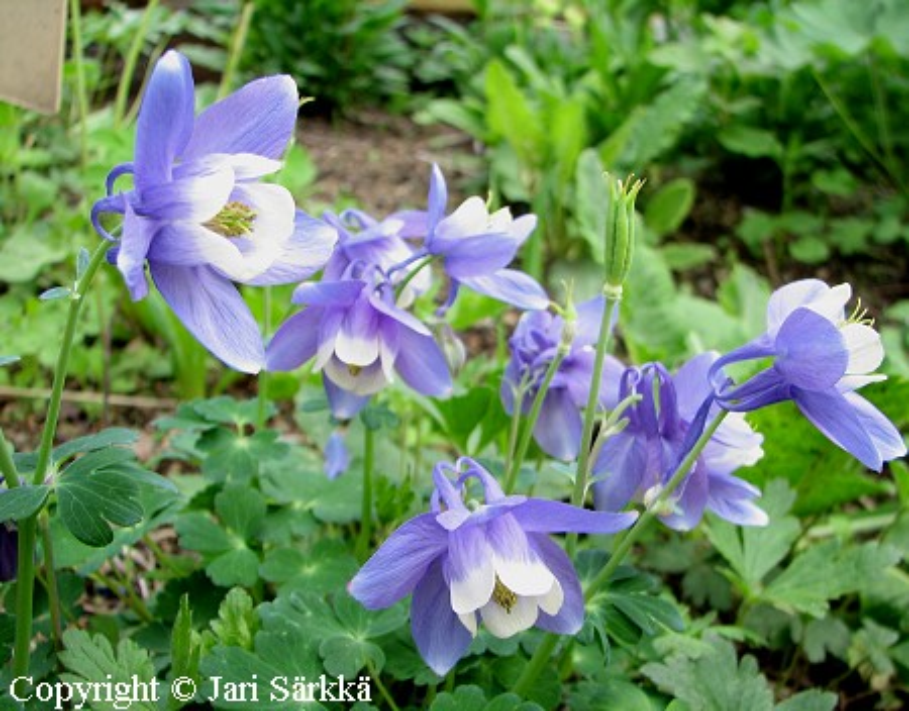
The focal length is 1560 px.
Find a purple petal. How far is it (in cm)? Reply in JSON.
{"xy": [164, 120], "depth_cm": 28.2}
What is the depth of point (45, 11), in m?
0.379
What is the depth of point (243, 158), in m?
0.294
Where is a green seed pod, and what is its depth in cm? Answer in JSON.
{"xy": [619, 229], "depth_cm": 31.0}
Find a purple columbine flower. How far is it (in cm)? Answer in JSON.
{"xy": [213, 209], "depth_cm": 28.2}
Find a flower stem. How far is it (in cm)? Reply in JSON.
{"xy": [41, 473], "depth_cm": 31.3}
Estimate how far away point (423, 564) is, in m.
0.307
